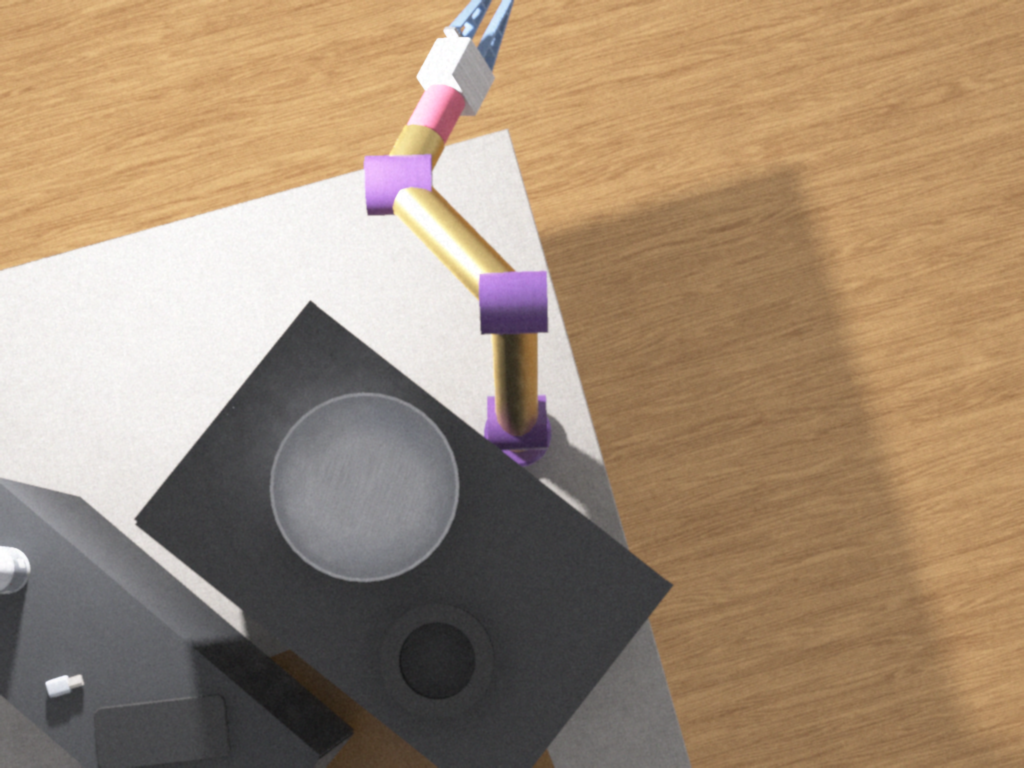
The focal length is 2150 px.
What's the distance to the plug @ 63,685 from the camera position?
approx. 238 cm
please estimate depth for the bowl @ 364,487
approx. 218 cm
how far apart the plug @ 63,685 and the spot at pixel 229,627
approx. 48 cm
Which is nearer to us in this shot, the spot at pixel 341,335 or the spot at pixel 299,688?
the spot at pixel 341,335
